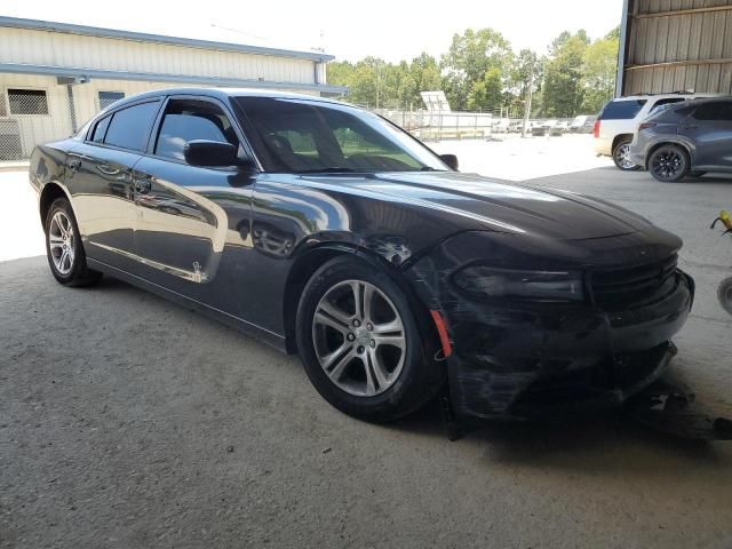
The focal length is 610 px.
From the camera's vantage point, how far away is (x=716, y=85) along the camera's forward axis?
18.0 m

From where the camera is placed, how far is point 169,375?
10.7 ft

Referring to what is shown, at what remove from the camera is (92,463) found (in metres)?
2.42

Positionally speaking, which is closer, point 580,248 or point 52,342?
point 580,248

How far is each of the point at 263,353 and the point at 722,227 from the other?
21.7 feet

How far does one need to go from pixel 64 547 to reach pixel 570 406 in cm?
178

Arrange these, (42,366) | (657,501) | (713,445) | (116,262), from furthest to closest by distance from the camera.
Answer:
(116,262) > (42,366) > (713,445) > (657,501)

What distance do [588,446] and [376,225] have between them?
127 centimetres

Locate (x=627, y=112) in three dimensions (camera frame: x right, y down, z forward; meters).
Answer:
(6.47, -4.01, 15.23)

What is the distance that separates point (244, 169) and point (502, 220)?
144 centimetres

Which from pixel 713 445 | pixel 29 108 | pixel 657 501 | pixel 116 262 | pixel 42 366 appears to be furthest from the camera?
pixel 29 108

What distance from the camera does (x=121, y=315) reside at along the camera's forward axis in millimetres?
4215

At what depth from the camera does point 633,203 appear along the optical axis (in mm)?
9492

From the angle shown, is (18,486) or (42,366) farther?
(42,366)

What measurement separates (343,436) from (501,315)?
889 millimetres

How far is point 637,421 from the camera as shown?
8.49 feet

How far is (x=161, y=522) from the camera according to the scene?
6.81 ft

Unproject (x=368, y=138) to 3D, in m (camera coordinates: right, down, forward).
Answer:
(0.02, -0.84, 3.82)

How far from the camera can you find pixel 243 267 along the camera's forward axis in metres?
3.14

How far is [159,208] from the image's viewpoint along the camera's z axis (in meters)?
3.66

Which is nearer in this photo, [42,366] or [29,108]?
[42,366]

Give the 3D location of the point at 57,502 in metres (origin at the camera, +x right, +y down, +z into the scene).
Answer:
(-1.09, 0.80, 2.17)

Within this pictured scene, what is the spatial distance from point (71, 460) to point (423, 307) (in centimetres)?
152
